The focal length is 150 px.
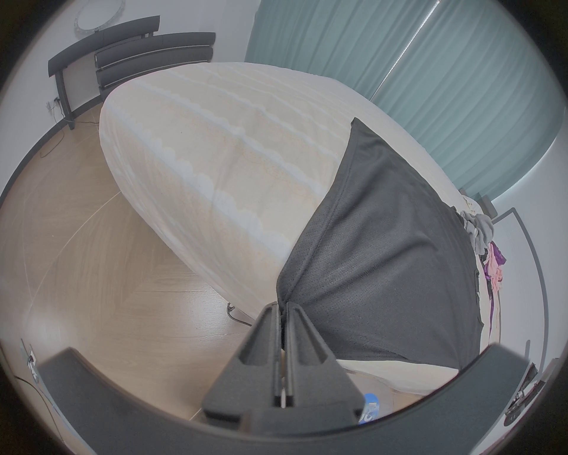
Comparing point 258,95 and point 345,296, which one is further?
point 258,95

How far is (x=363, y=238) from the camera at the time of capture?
126 millimetres

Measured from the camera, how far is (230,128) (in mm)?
157

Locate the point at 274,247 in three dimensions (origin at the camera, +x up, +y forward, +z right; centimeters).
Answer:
(-1.6, 12.1, -0.7)

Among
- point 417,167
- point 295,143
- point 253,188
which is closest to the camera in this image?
point 253,188

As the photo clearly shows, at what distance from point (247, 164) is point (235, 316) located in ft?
1.551

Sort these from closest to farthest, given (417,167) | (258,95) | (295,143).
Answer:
(295,143), (258,95), (417,167)

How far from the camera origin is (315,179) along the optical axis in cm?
16.2

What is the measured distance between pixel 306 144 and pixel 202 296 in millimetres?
495

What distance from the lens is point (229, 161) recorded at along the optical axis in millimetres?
137

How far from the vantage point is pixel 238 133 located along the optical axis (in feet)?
0.515

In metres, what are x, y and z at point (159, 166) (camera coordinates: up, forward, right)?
(0.064, 0.128, -0.131)

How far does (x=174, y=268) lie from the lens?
429mm

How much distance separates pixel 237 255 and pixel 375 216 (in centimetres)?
13.7

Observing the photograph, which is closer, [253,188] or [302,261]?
[302,261]

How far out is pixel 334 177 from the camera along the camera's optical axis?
17.5 cm

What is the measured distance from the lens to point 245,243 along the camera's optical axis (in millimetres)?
123

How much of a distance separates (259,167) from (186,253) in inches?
7.20

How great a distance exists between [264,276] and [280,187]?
8.1 cm

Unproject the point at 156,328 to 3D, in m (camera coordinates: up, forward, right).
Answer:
(-0.306, 0.328, -0.385)

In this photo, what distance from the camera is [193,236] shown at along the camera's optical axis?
152mm

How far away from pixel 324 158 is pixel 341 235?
119 millimetres
